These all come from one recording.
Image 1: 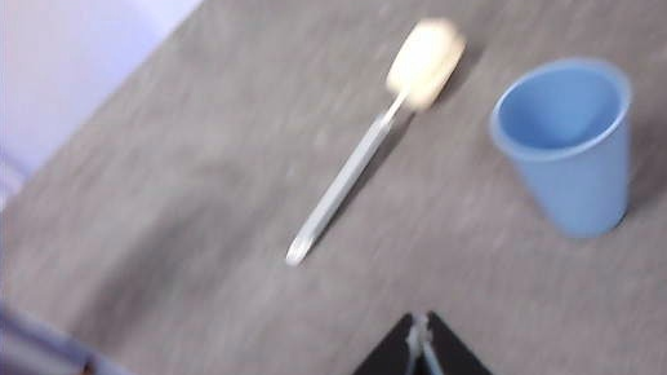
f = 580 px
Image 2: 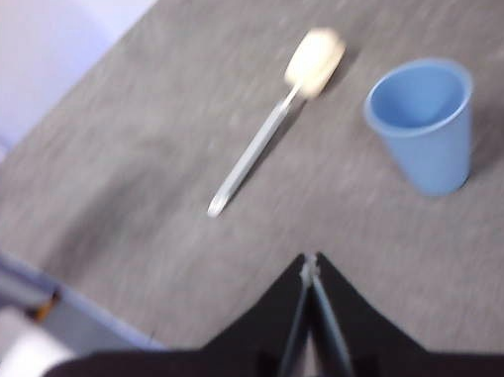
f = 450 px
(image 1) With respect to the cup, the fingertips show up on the left side of the frame.
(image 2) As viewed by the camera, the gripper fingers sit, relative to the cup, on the left.
